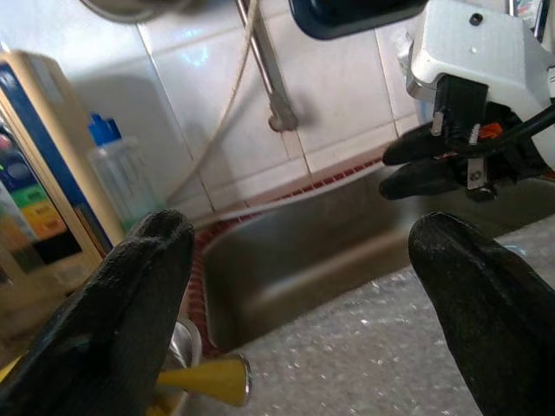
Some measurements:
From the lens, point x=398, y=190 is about 23.7 cm away.
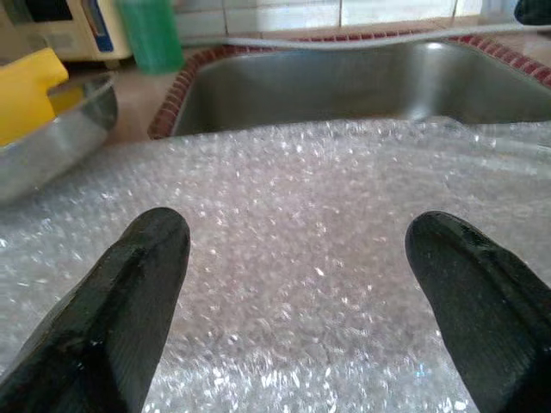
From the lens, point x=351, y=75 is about 52.9 cm away.
